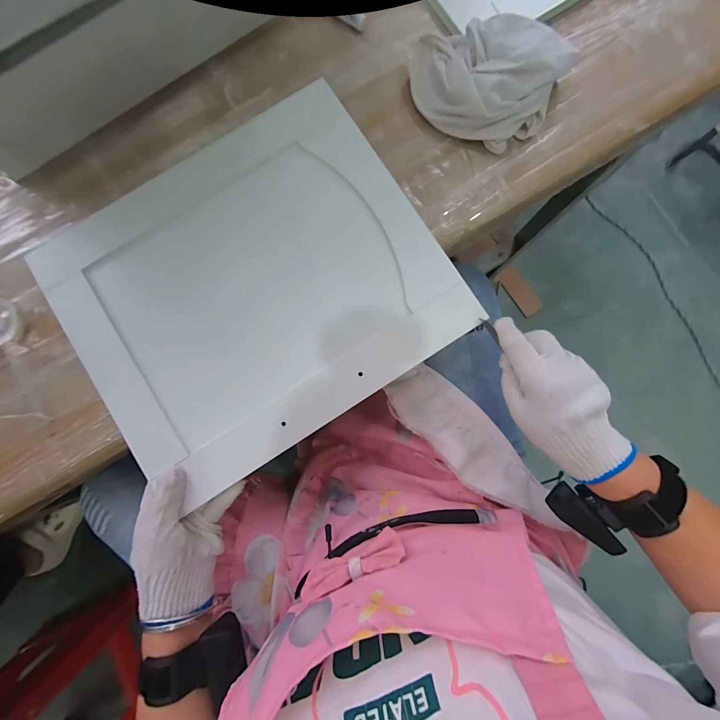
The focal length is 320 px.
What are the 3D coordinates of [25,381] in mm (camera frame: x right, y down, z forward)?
(-369, 24, 354)

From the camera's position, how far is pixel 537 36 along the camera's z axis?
325 millimetres

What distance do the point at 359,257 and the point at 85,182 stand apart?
332mm

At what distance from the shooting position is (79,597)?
1090 millimetres

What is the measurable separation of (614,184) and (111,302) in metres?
1.51

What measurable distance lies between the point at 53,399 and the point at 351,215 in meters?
0.39

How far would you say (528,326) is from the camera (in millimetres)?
1164

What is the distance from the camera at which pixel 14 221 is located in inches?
14.54

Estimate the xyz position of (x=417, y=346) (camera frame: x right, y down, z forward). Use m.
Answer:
(0.061, -0.015, 0.343)

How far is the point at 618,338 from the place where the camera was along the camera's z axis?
44.23 inches

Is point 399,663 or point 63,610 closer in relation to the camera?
point 399,663

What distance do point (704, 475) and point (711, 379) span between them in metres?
0.32

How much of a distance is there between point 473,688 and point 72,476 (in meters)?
0.42

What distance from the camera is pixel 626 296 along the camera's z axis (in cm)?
111.2

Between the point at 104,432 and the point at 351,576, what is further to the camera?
the point at 104,432

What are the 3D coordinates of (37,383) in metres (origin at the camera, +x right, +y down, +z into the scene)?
(-0.359, 0.026, 0.358)

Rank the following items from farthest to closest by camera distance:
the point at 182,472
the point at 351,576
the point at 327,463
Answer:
the point at 327,463
the point at 182,472
the point at 351,576

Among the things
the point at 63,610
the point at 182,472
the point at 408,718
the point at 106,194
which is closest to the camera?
the point at 408,718

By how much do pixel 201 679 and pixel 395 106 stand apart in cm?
61.1

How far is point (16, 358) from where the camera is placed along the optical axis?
0.35m

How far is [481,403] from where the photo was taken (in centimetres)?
40.3

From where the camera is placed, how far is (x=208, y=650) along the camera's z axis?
11.23 inches

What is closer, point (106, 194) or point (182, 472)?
point (182, 472)
